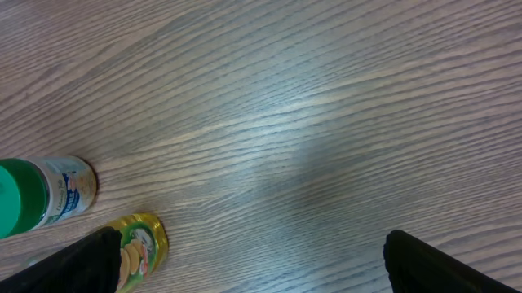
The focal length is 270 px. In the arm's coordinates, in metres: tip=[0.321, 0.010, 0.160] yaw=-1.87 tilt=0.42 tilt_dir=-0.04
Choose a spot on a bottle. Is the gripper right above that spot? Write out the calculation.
Bottle: pixel (47, 184)
Going straight down, the gripper lands at: (278, 177)
Error right in the image ≈ -0.199 m
Error up in the image ≈ -0.004 m
Image right, in the arm's axes = (cos(yaw), sin(yaw)) = (cos(-1.87), sin(-1.87)) = (-0.295, -0.956)
Image up, in the arm's axes = (-sin(yaw), cos(yaw)) = (0.956, -0.295)
Move = error right * image right + error up * image up = -0.199 * (-0.295, -0.956) + (-0.004) * (0.956, -0.295) = (0.055, 0.191) m
Goal = tip + move = (0.321, 0.010) + (0.055, 0.191) = (0.376, 0.201) m
Distance to move = sqrt(0.055^2 + 0.191^2) = 0.199 m
Lined up (within 0.02 m)? 0.199 >= 0.02, so no
